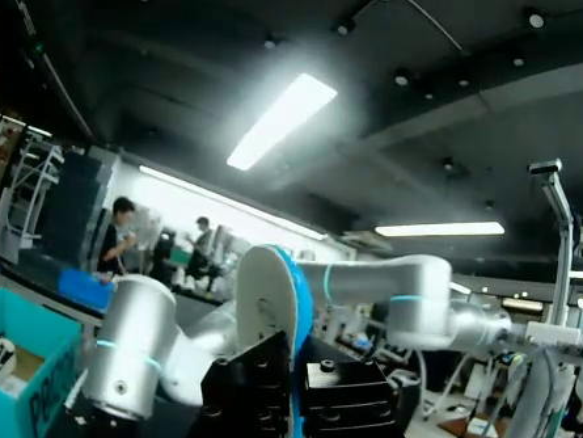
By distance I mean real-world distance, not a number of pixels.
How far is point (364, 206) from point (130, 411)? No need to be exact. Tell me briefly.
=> It comes to 14 feet.
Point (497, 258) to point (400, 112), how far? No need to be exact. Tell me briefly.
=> Around 12 feet, point to point.
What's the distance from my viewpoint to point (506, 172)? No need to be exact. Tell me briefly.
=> It's roughly 8 feet from the lens.
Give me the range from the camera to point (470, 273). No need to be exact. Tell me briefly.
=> It's roughly 15 feet from the lens.
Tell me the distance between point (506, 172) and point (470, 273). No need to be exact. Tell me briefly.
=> approx 10 feet
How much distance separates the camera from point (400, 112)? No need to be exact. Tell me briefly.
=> Depth: 7 feet.
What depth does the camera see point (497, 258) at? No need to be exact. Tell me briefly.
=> 13 feet.
